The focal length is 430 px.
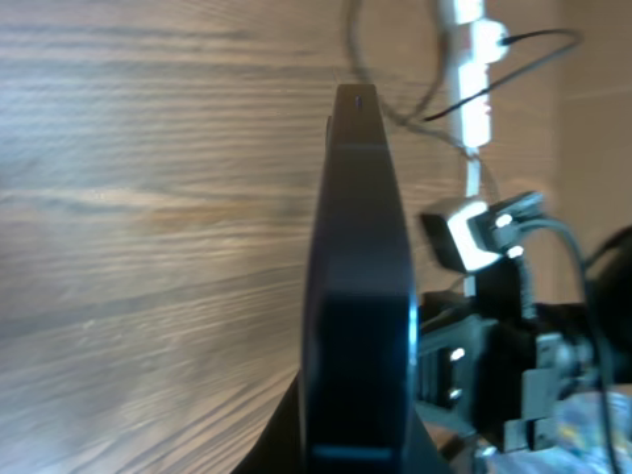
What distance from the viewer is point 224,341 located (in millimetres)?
339

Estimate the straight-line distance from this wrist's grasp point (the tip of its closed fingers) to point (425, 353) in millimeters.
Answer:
154

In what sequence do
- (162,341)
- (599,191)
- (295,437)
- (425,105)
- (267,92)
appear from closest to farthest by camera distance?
(295,437)
(162,341)
(267,92)
(425,105)
(599,191)

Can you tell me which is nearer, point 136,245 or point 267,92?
point 136,245

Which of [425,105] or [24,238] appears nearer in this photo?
[24,238]

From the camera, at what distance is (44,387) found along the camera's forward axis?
25.6 centimetres

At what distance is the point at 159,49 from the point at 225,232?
136 mm

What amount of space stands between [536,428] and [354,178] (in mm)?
209

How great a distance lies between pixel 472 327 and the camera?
231mm

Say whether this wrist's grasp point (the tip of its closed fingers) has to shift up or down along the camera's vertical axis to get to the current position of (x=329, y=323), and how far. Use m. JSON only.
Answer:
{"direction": "up", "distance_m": 0.024}

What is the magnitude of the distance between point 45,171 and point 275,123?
17.6 centimetres

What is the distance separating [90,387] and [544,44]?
90.3 centimetres

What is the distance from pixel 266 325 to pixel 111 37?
0.238 m

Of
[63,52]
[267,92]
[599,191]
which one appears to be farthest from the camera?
[599,191]

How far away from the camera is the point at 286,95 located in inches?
14.60

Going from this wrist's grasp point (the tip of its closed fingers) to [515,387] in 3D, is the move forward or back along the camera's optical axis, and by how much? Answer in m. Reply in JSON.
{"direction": "forward", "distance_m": 0.123}

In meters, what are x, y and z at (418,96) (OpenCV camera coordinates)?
(0.123, -0.168, 0.508)

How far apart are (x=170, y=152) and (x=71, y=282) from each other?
10.6cm

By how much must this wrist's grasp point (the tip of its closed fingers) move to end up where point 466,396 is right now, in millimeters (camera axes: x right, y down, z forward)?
(81, 54, 137)

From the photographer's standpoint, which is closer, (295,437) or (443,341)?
(295,437)

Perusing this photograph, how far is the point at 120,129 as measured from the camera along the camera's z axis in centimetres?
27.9

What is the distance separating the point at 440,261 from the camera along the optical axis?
259 millimetres

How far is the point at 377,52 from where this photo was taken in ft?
1.487

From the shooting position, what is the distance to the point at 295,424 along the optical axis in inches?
2.66

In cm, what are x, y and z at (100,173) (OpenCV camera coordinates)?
(-13.4, -4.0, 27.2)

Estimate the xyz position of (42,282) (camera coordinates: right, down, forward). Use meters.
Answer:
(-0.158, 0.026, 0.253)

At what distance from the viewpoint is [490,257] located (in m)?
0.235
